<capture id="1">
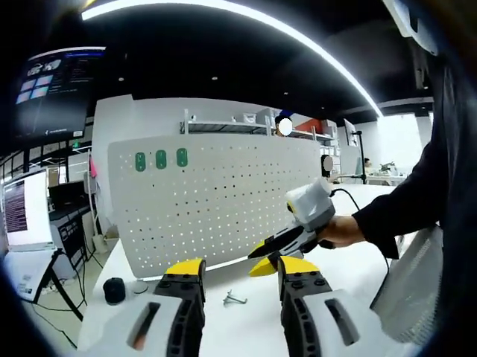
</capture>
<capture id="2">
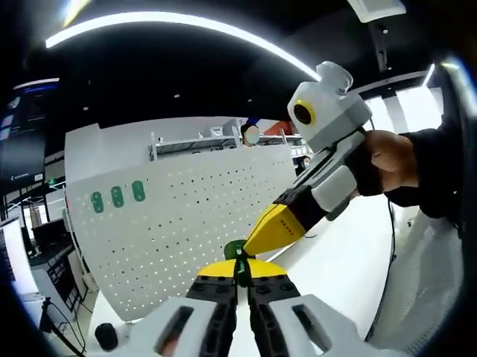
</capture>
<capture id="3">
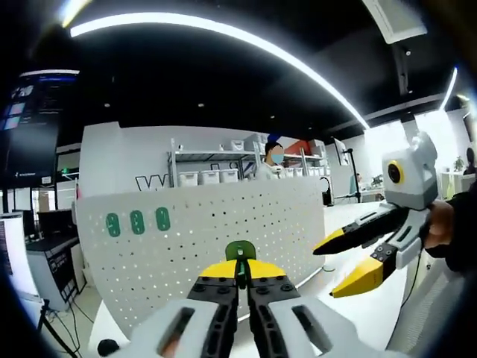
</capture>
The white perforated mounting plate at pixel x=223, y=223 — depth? 0.33 m.
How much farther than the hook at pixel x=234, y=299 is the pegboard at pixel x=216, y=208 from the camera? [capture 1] 0.13 m.
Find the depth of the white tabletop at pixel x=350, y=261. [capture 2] 0.31 m.
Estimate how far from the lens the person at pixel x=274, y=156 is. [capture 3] 1.99 m.
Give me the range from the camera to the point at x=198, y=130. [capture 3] 3.01 m.
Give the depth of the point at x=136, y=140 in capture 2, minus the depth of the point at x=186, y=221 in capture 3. 2.04 m.
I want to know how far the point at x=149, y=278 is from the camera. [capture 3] 0.23 m.
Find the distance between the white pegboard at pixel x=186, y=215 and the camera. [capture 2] 0.34 m.
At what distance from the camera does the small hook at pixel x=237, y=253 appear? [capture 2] 0.12 m.
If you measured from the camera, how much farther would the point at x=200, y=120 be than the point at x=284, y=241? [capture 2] 3.06 m.
